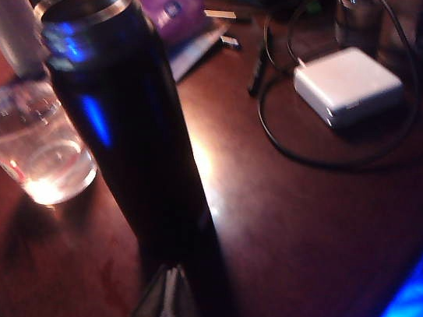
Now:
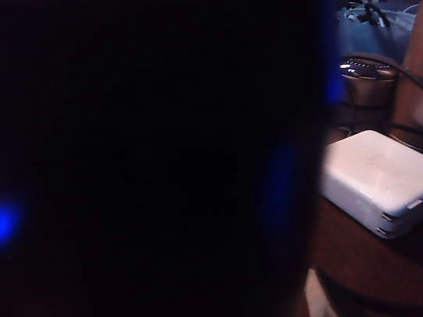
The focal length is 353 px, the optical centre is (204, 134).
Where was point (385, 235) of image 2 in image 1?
[332, 125]
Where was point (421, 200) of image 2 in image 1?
[358, 103]
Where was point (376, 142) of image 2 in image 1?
[353, 60]
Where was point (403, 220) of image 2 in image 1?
[342, 116]
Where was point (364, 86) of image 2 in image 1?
[359, 13]
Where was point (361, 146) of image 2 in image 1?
[339, 64]
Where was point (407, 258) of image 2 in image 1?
[342, 139]
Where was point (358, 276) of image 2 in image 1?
[303, 147]
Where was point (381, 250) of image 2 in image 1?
[327, 134]
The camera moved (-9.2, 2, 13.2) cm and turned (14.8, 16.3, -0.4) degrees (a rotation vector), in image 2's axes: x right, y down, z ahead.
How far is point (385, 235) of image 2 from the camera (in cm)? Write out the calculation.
Same point in image 1: (332, 125)
Lens distortion: small
Without the rotation = (332, 125) rotated by (-14.8, -16.3, 0.4) degrees = (228, 217)
Parallax in x = 228 - 385 = -157 px
Pixels from centre = 228 - 204 = 24 px
Depth = (focal length * move right - pixels from centre * move ahead) / parallax = (353 * (-9.2) - 24 * 13.2) / (-157) = (-3247.6 - 316.8) / (-157) = -3564.4 / (-157) = 22.7 cm
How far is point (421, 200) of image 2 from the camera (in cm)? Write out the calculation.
Same point in image 1: (358, 103)
Lens distortion: small
Without the rotation = (358, 103) rotated by (-14.8, -16.3, 0.4) degrees = (249, 195)
Parallax in x = 249 - 421 = -172 px
Pixels from centre = 249 - 204 = 45 px
Depth = (focal length * move right - pixels from centre * move ahead) / parallax = (353 * (-9.2) - 45 * 13.2) / (-172) = (-3247.6 - 594) / (-172) = -3841.6 / (-172) = 22.3 cm
